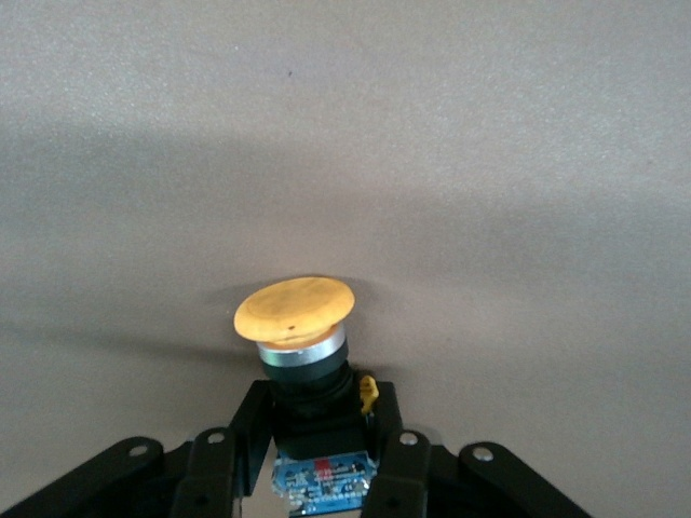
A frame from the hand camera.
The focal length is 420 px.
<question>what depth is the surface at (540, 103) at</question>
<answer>approximately 13.9 cm</answer>
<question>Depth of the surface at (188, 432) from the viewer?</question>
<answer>approximately 16.5 cm</answer>
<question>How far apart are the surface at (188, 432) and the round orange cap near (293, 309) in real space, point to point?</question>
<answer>approximately 8.2 cm</answer>
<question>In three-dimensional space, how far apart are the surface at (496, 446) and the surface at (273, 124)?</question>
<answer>approximately 11.7 cm</answer>
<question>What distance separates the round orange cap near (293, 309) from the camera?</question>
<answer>approximately 12.5 cm</answer>
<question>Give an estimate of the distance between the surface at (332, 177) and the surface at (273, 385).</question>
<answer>approximately 7.2 cm</answer>
